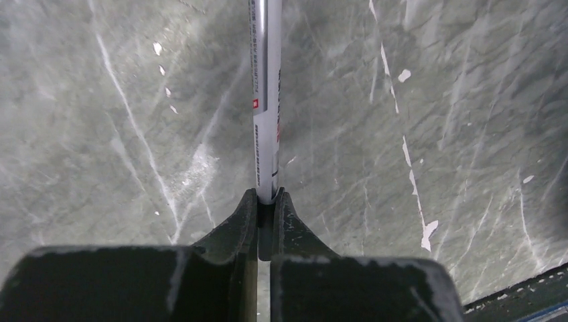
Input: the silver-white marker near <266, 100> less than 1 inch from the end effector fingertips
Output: nope
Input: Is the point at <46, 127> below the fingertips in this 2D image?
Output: nope
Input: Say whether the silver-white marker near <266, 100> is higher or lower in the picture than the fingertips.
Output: higher
